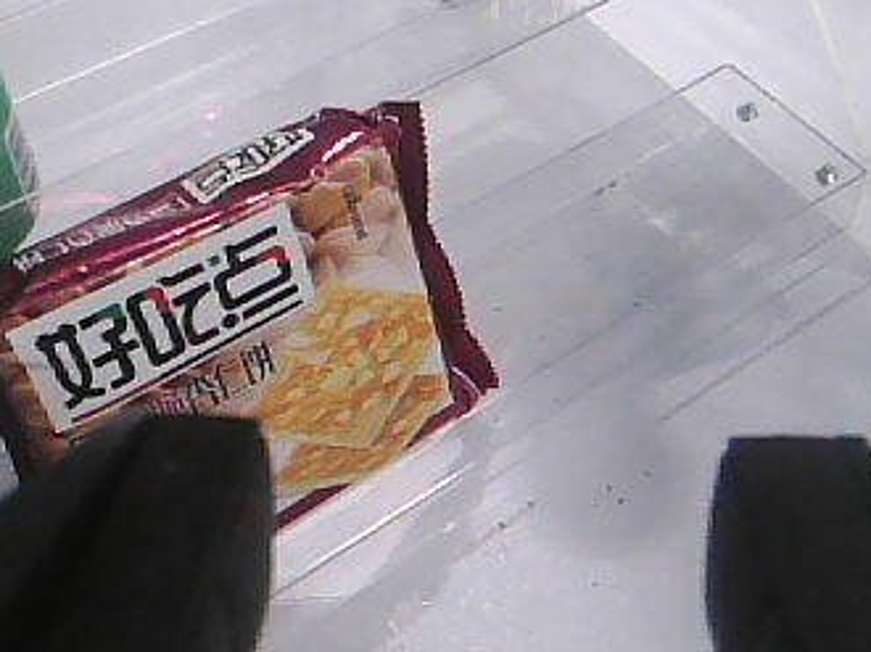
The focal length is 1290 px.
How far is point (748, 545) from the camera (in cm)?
10.1
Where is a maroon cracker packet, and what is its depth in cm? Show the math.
Position in the image: (275, 286)
Edge pixels: (11, 450), (438, 248)
Apparent size = sqrt((438 - 11)**2 + (450 - 248)**2) = 472 px
Real size ~ 13.3 cm
Depth = focal length * real size / apparent size = 1290 * 13.3 / 472 = 36.3 cm
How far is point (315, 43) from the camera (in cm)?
59.3
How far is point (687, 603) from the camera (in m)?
0.41
